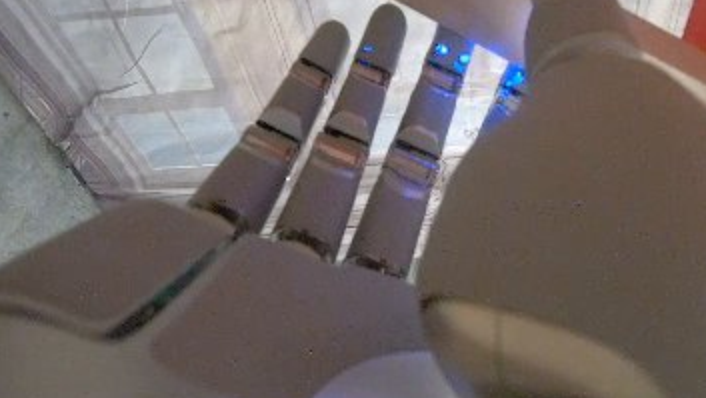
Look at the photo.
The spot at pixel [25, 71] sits 0.685 meters from the camera.
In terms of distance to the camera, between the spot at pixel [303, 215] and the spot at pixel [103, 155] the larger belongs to the spot at pixel [103, 155].
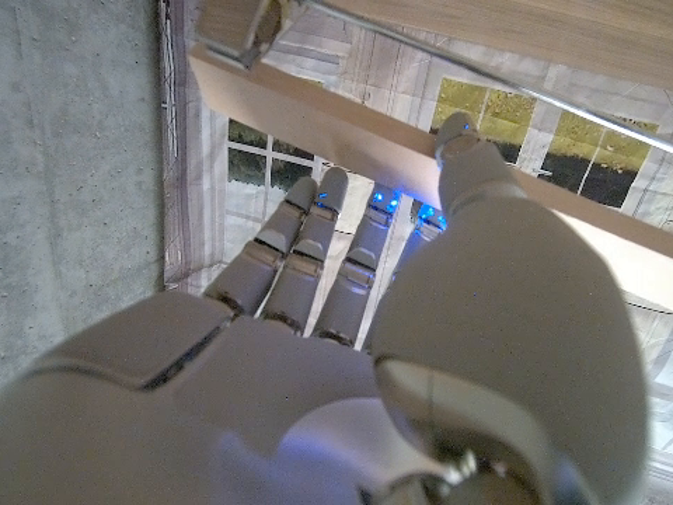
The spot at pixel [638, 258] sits 0.118 meters from the camera.
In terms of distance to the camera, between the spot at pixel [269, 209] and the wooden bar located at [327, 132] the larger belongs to the spot at pixel [269, 209].
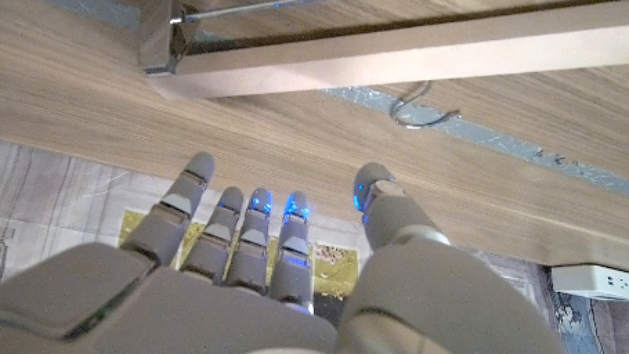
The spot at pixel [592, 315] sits 0.687 meters from the camera.
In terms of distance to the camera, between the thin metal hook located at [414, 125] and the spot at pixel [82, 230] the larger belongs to the spot at pixel [82, 230].
